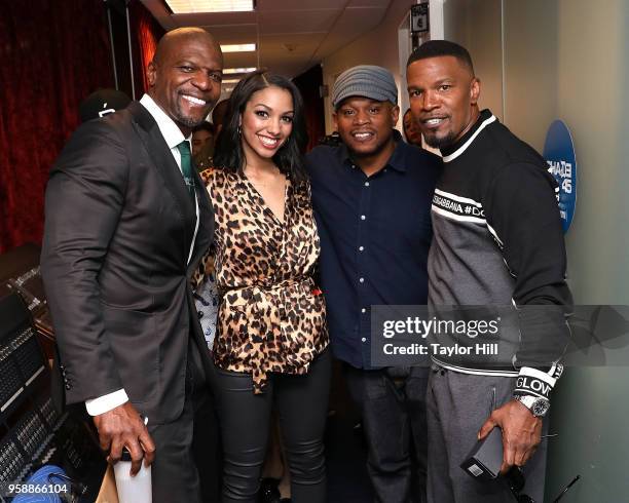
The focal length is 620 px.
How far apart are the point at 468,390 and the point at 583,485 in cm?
52

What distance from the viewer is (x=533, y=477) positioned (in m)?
1.65

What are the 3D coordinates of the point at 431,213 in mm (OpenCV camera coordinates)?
(341, -113, 1825)

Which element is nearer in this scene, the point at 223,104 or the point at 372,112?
the point at 372,112

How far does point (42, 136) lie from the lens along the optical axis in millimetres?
3430

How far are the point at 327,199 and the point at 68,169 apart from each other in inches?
35.5

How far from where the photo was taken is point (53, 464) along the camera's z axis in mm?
1773

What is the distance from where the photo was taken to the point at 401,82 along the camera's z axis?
535cm

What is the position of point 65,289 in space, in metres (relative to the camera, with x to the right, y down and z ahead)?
(-0.55, 0.09, 1.38)

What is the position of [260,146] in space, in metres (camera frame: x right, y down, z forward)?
(-0.17, -0.32, 1.92)

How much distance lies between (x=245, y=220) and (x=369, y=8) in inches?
210

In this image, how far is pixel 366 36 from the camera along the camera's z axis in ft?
26.1

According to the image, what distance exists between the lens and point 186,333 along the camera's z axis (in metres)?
1.63

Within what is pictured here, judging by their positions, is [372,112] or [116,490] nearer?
[116,490]

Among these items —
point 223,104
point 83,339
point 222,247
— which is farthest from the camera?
point 223,104

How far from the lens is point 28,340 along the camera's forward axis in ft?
5.96

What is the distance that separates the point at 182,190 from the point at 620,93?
1063mm

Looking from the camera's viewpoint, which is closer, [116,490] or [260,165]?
[116,490]

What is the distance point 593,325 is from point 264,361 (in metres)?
0.90

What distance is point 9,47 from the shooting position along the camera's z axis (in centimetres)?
308

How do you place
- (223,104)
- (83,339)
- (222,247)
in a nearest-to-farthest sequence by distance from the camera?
(83,339) < (222,247) < (223,104)

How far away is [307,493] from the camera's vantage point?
202cm

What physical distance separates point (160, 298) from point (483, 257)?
2.64 ft
